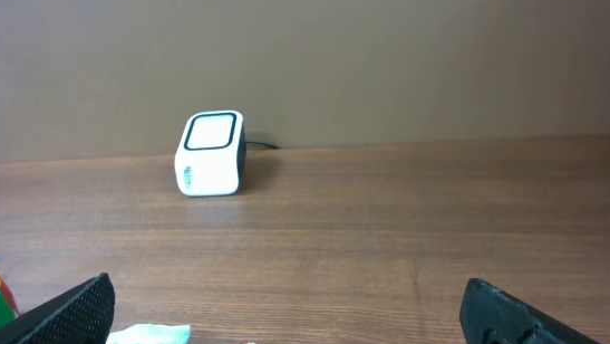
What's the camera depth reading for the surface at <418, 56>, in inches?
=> 21.9 inches
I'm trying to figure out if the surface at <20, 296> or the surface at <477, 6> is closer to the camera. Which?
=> The surface at <20, 296>
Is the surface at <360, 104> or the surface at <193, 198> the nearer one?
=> The surface at <193, 198>
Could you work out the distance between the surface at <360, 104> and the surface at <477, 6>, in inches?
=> 8.4 inches
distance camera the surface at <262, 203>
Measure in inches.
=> 19.2 inches
